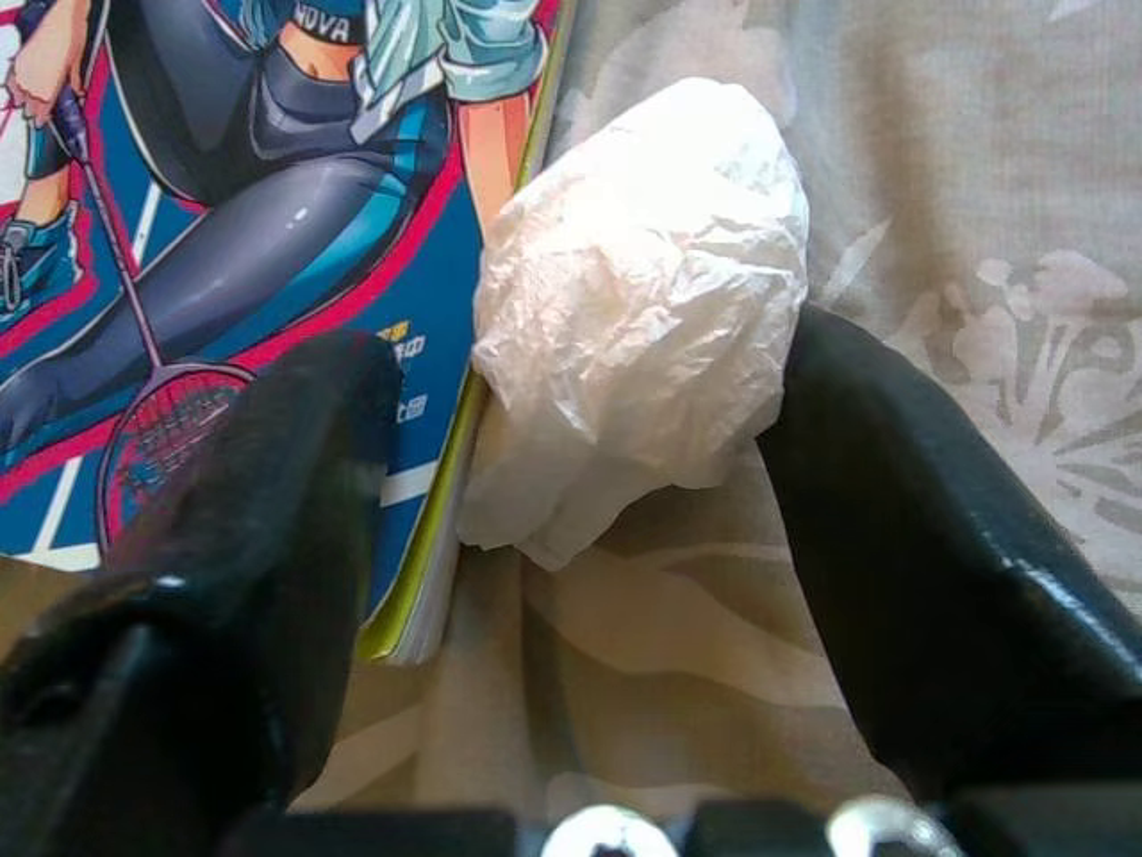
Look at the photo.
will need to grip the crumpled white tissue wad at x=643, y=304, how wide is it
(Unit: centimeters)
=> I'd estimate 4.0 centimeters.
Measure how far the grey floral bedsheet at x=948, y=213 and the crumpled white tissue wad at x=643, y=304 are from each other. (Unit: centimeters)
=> I'd say 6.8 centimeters.
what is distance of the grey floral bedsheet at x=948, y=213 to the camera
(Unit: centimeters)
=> 11.3 centimeters from the camera.
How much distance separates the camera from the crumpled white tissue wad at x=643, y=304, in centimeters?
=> Close to 7.7 centimeters.
